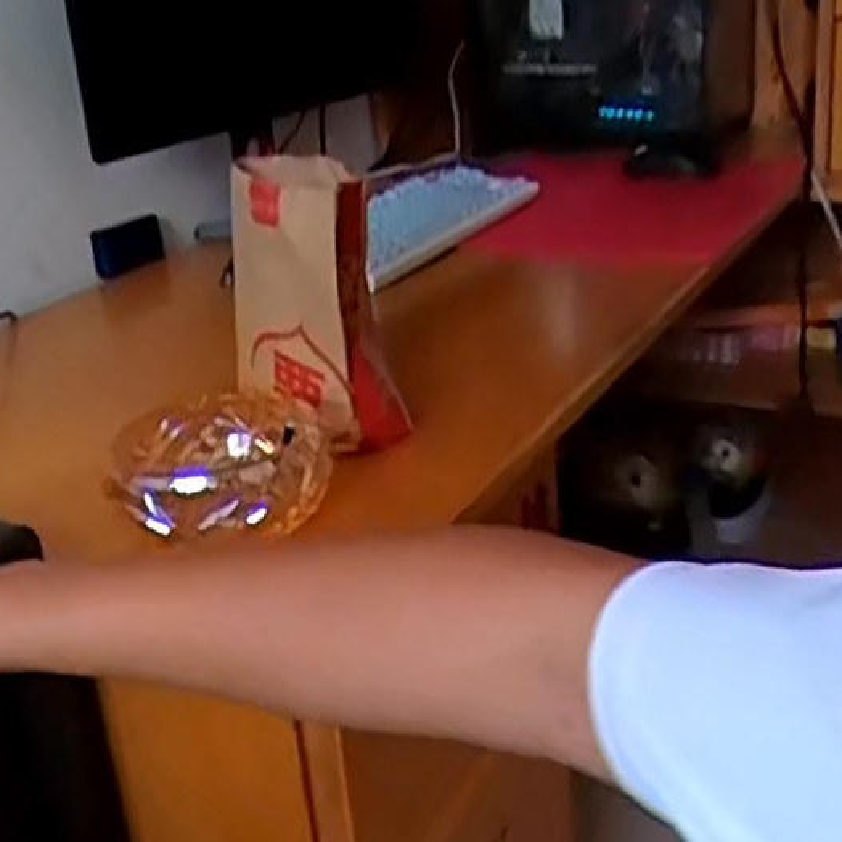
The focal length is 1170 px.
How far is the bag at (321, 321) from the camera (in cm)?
78.1
